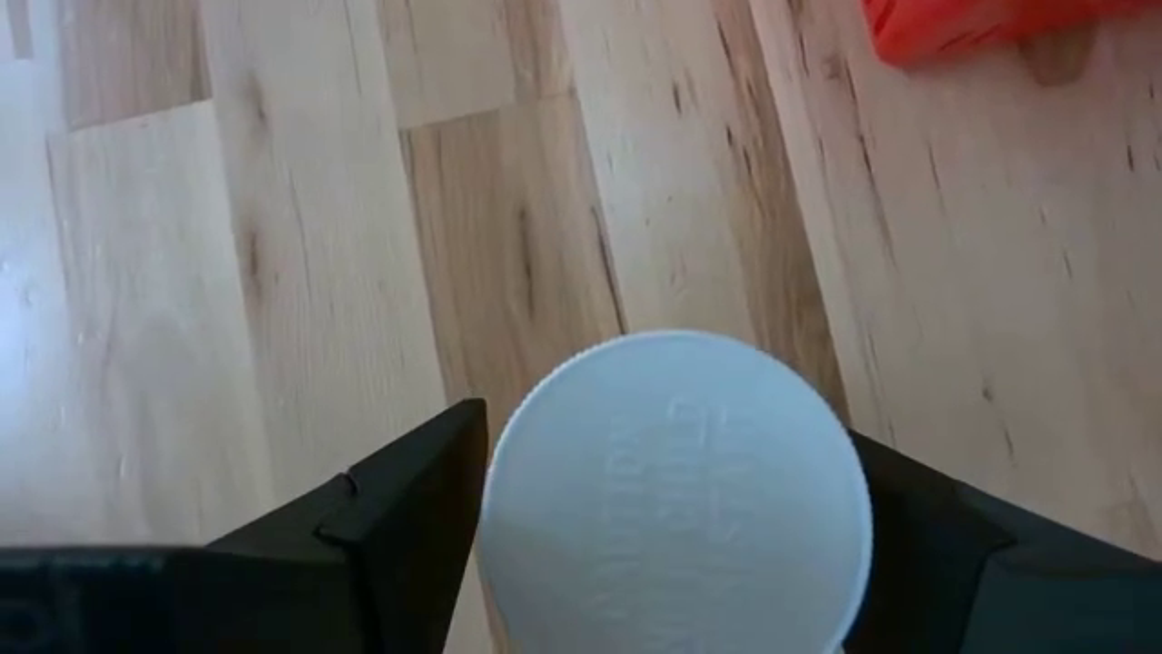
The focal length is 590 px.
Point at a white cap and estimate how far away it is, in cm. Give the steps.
Location: (676, 518)
Endpoints: (485, 493), (866, 493)
Size in pixels = 866 − 485 = 381 px
Actual size ≈ 4.5 cm
Depth = focal length × actual size / size in pixels = 590 × 4.5 / 381 = 7.0 cm
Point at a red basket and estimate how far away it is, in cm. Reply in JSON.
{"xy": [921, 28], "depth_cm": 11.9}
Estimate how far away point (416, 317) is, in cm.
13.6
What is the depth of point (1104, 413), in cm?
12.5
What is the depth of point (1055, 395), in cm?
12.6
